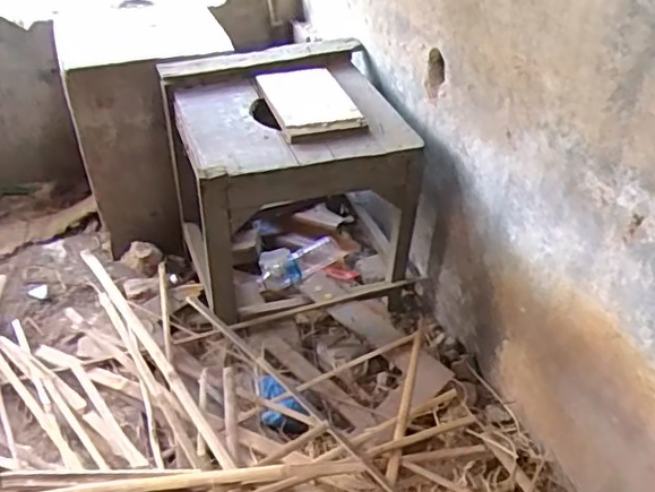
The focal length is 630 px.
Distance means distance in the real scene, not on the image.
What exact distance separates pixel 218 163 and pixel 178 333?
1.343 feet

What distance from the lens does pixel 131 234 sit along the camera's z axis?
5.328 ft

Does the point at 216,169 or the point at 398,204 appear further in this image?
the point at 398,204

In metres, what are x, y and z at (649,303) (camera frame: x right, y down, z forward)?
(0.421, 0.075, 0.816)

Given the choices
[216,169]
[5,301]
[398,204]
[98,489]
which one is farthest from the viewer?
[5,301]

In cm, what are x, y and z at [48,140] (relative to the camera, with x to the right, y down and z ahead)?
(-71.1, -26.8, 163.3)

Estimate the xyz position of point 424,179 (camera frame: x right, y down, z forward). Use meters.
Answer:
(0.195, -0.134, 1.263)

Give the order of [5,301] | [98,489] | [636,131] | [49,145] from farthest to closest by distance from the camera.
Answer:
1. [49,145]
2. [5,301]
3. [98,489]
4. [636,131]

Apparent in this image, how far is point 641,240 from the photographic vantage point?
2.632 feet

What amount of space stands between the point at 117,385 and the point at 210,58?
702 mm

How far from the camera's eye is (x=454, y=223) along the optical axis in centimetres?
124.7

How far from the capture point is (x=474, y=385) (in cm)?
125.5

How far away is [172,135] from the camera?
4.484ft

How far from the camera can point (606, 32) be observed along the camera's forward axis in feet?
2.601

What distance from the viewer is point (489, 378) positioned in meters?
1.242

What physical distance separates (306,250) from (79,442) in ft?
2.114

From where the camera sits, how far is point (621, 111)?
0.776 metres

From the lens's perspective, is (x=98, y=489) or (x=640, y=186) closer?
(x=640, y=186)

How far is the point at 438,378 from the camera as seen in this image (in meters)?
1.213

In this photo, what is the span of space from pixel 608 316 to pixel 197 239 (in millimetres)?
964

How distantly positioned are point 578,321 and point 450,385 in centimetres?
32.7

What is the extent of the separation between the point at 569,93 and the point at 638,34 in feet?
0.440
